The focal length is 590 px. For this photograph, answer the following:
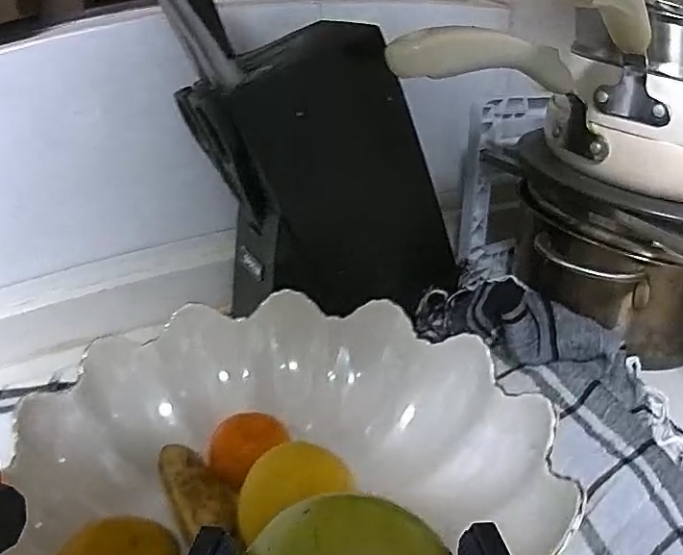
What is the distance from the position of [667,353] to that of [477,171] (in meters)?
0.212

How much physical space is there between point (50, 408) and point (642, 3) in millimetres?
407

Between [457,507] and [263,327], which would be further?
[263,327]

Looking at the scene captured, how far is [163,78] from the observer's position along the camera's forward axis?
419mm

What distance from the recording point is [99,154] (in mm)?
424

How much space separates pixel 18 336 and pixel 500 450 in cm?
38.2

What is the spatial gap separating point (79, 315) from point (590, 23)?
45.9 centimetres

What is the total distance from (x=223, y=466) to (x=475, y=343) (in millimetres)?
155

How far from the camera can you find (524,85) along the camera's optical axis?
1.589ft

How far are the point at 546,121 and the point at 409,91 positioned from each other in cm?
11.4

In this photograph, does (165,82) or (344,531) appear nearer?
(344,531)

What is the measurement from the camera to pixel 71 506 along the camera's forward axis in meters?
0.276

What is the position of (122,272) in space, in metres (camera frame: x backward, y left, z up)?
(-0.465, 0.179, 0.008)

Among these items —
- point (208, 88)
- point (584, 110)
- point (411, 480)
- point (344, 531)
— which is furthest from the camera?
point (584, 110)

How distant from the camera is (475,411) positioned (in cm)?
31.2

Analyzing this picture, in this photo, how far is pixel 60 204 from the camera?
0.427 meters

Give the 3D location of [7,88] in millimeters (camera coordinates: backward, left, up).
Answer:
(-371, 241, 148)

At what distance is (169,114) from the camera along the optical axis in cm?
43.3

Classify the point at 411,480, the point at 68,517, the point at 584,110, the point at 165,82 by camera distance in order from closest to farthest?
the point at 68,517, the point at 411,480, the point at 584,110, the point at 165,82

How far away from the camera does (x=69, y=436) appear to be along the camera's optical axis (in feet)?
0.988

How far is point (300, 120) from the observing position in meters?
0.350

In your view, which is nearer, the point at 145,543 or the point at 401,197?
the point at 145,543

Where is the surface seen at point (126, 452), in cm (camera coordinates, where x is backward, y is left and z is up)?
(-32.0, 12.7, -9.9)
